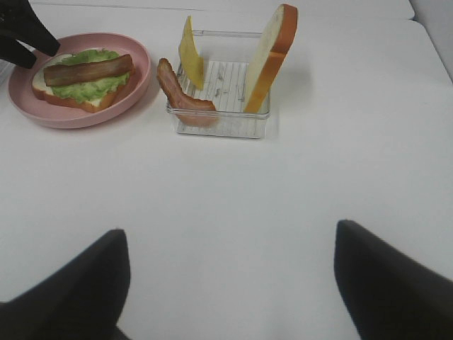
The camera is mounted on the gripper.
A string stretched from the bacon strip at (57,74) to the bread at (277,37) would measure thirteen inches.
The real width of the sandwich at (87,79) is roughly five inches.
